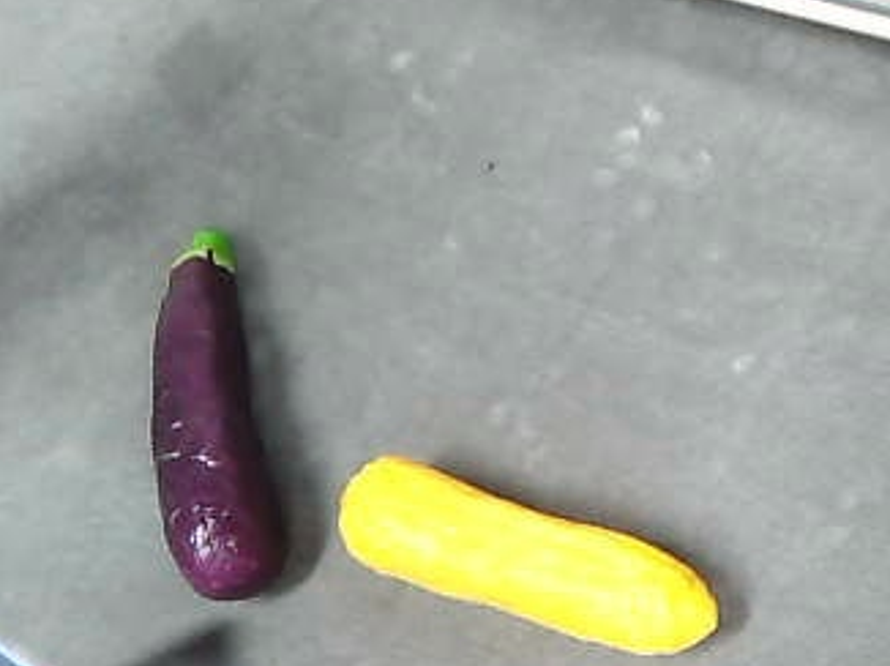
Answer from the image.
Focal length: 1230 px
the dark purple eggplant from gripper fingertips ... 323 millimetres
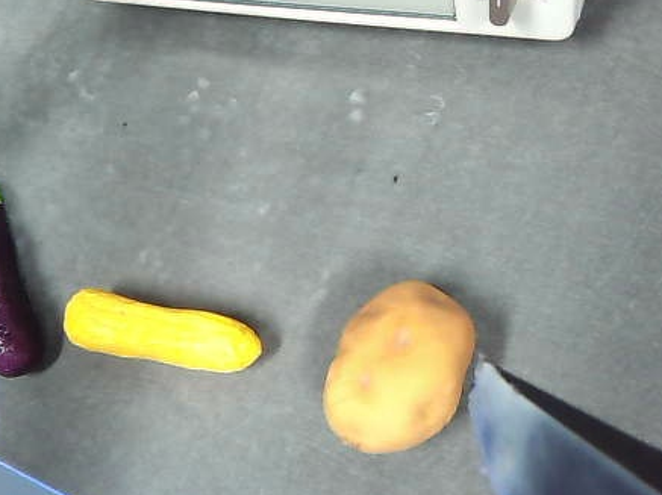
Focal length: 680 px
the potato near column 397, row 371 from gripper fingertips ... 215 millimetres
